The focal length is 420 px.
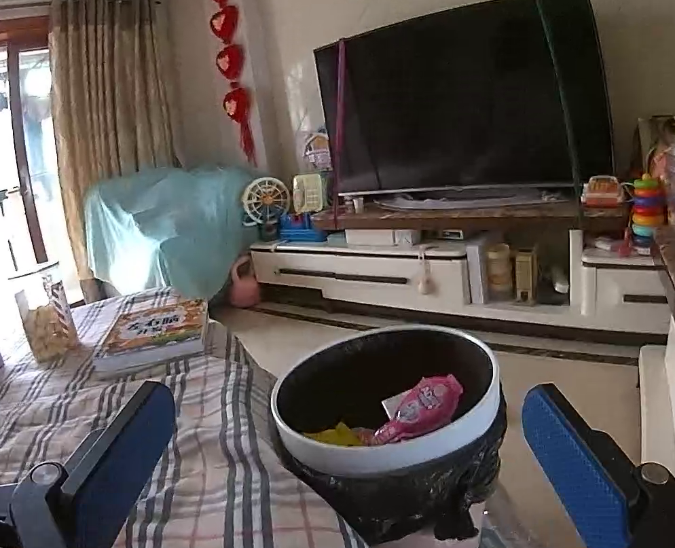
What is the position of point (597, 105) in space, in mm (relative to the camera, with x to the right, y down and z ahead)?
(852, -548, 1096)

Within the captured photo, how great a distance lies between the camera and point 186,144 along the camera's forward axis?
288.3 centimetres

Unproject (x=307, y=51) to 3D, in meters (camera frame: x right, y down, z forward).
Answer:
(-0.162, -1.184, 2.004)

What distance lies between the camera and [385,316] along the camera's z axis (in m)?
1.744

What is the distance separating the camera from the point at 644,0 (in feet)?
3.261

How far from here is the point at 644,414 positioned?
69.6 centimetres

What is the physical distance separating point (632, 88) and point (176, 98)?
2.920 m

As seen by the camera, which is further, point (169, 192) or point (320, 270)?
point (169, 192)

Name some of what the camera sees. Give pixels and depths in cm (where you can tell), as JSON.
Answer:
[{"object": "yellow scrap", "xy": [333, 434]}, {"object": "waste bin", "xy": [384, 409]}, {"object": "pink wrapper", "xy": [421, 405], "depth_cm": 32.6}]

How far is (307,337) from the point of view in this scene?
1.730 meters

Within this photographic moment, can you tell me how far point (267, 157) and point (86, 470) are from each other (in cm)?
234.6

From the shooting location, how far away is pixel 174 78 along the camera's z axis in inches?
109.04

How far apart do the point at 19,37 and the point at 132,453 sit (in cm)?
320.5

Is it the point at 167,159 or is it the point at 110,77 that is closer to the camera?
the point at 110,77

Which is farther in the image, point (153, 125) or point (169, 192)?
point (153, 125)

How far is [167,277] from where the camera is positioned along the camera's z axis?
1.873 meters

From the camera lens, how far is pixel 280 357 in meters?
1.595

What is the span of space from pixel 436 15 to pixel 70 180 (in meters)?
2.305
